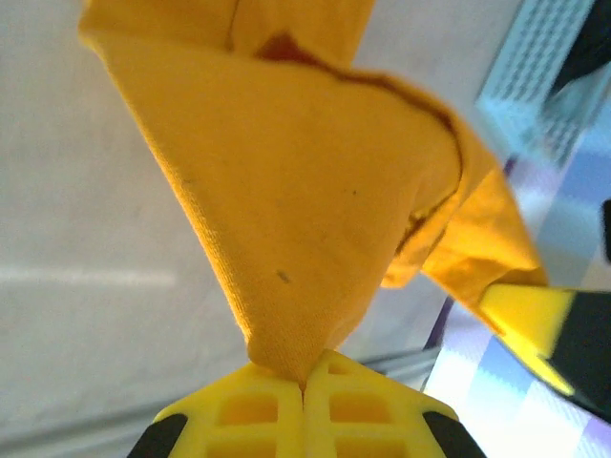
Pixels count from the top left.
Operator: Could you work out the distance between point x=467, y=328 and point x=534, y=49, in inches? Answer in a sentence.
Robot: In the real scene, point x=467, y=328 and point x=534, y=49 are separated by 19.8in, point to point.
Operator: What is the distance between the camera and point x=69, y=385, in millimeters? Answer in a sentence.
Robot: In camera coordinates, point x=69, y=385 has a depth of 269mm.
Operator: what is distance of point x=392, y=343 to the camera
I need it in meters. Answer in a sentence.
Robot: Measured from the camera, point x=392, y=343 is 0.603m away.
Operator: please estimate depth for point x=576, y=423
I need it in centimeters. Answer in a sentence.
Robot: Looking through the camera, point x=576, y=423 is about 60.3cm away.
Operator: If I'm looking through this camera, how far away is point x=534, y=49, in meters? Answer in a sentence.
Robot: The depth of point x=534, y=49 is 0.465m.
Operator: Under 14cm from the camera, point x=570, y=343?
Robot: No.
